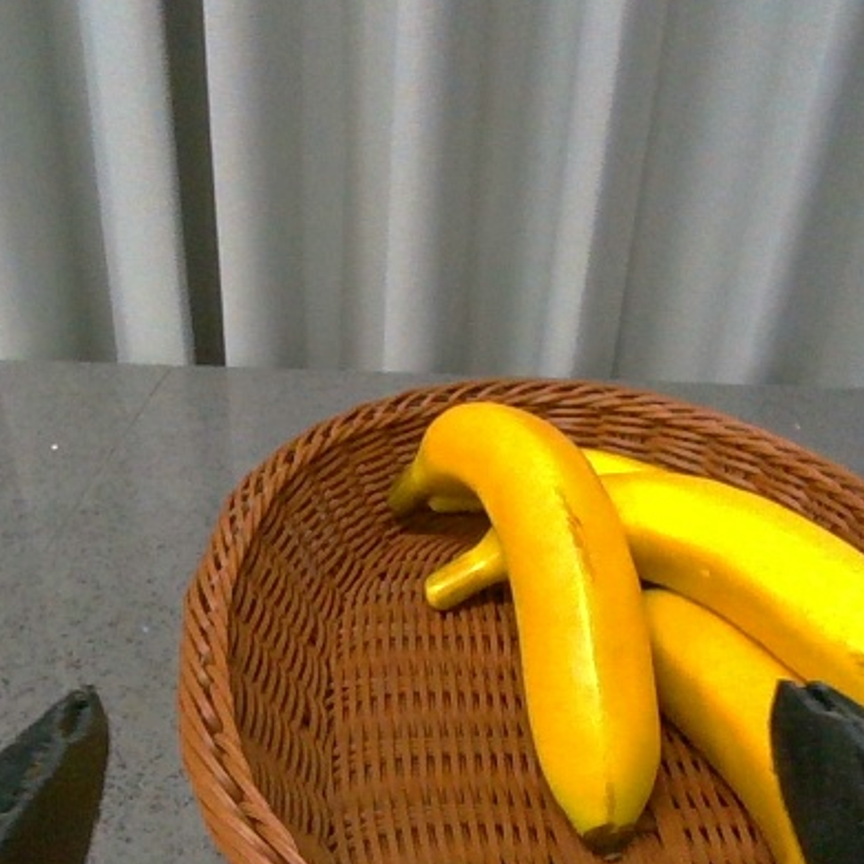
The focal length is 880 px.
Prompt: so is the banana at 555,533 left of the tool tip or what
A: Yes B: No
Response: B: No

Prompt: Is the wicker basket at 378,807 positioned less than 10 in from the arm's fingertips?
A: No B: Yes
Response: B: Yes

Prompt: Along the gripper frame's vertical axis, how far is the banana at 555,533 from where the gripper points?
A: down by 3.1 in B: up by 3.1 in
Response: A: down by 3.1 in

